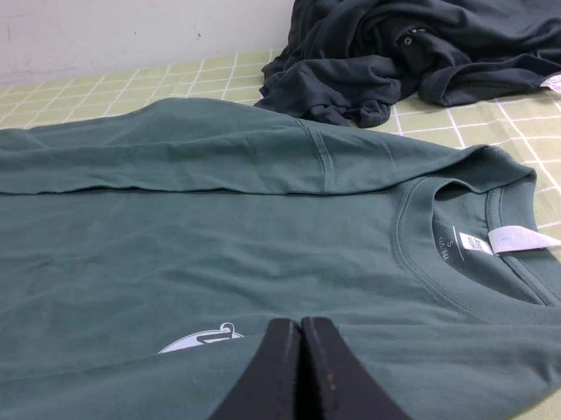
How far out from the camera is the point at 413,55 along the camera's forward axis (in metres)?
0.562

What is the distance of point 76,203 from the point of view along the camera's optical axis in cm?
46.4

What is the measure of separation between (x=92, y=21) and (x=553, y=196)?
62.2cm

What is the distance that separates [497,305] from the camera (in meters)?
0.315

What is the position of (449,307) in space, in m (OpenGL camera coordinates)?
(0.103, -0.059, -0.321)

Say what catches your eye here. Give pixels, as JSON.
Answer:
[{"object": "logo", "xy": [199, 342]}]

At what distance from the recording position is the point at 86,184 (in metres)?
0.476

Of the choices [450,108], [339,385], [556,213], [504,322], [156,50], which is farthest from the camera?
[156,50]

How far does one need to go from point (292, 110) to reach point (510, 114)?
217 mm

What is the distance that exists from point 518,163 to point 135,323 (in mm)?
313

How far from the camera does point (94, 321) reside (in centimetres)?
34.9

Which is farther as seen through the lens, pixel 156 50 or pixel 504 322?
pixel 156 50

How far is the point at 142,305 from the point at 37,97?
52.1 centimetres

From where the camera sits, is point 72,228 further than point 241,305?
Yes

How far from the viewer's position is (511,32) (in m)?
0.548

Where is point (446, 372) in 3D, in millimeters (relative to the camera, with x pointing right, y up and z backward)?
(88, -86, -279)

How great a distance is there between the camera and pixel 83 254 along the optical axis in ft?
1.336

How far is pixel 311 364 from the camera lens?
9.4cm
